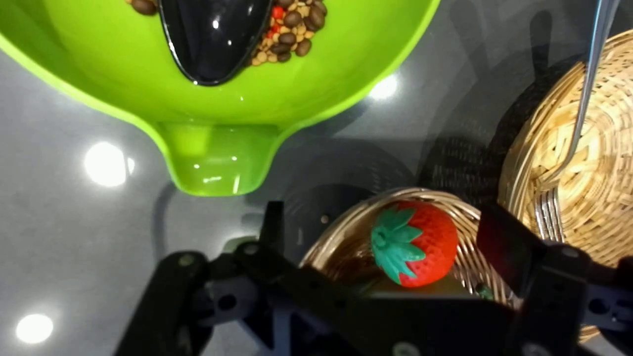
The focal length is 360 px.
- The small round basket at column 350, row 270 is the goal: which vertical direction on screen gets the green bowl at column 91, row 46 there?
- down
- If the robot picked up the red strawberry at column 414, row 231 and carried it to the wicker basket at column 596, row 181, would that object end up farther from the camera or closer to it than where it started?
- farther
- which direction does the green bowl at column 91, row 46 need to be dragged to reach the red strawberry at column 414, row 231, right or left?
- right
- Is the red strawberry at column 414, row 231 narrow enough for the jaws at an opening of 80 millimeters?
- yes
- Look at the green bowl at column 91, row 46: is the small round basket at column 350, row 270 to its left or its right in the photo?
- right
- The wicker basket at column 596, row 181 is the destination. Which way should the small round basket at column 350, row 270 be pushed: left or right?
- right
